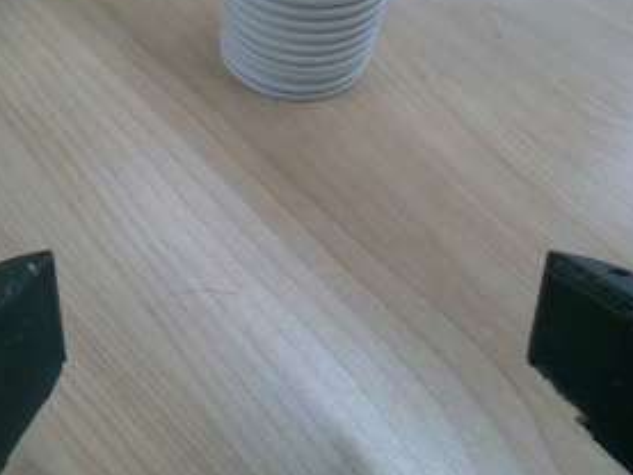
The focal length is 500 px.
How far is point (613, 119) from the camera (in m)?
0.23
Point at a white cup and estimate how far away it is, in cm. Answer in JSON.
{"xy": [302, 12], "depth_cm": 18.9}
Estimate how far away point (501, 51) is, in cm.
25.2
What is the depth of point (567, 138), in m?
0.22
